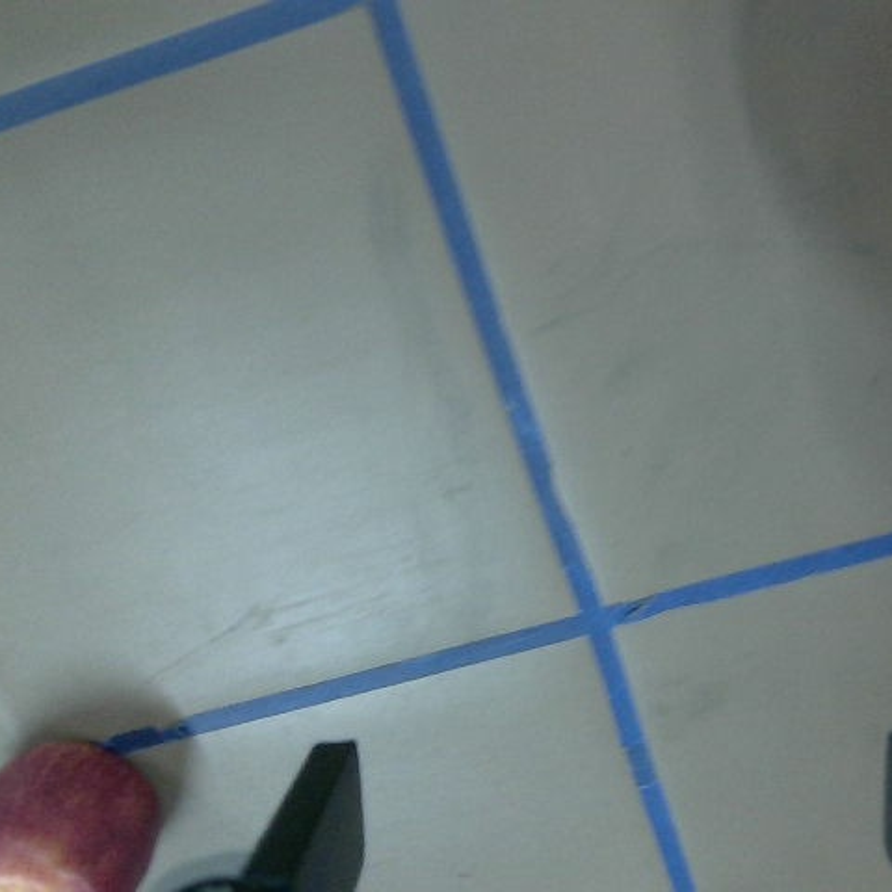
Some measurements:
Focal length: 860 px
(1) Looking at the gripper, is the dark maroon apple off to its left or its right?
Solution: Left
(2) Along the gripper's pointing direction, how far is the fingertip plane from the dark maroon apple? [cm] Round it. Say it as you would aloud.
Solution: Fifteen centimetres
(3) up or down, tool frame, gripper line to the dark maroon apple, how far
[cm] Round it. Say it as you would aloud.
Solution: Down by ten centimetres
